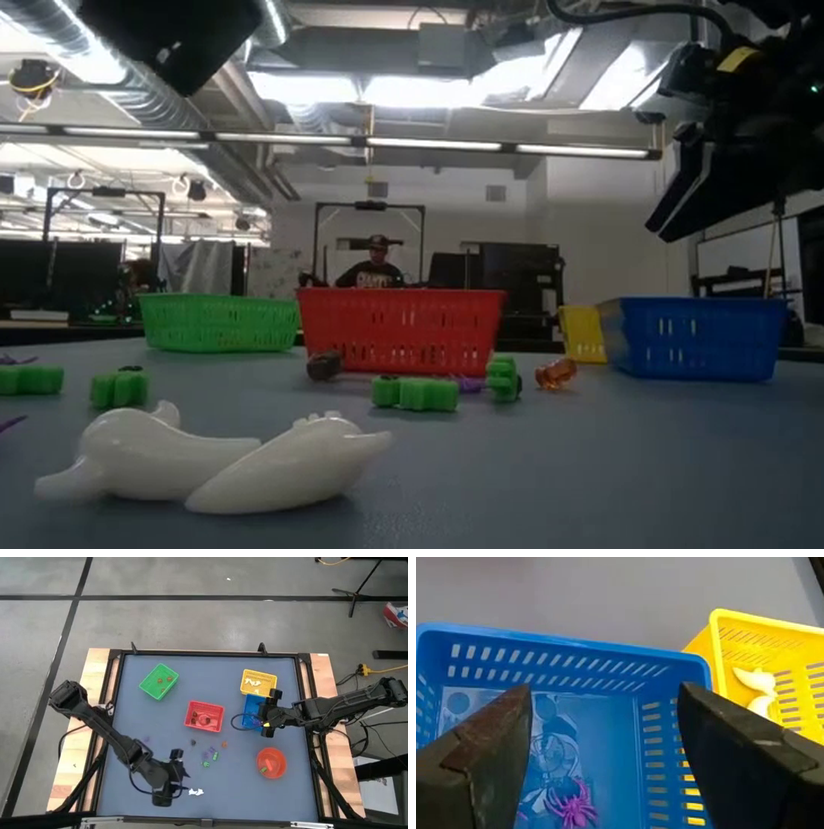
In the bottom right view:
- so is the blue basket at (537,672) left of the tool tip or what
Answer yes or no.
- Yes.
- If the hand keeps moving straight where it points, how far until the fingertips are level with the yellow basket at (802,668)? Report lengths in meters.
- The yellow basket at (802,668) is 0.149 m ahead.
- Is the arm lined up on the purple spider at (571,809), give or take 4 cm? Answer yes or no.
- No.
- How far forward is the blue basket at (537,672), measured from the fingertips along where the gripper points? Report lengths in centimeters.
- Something like 8.5 cm.
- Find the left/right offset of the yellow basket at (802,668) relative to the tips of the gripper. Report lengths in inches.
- It comes to 6.3 in to the right.
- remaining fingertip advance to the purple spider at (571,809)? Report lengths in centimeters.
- About 6.0 cm along the axis.
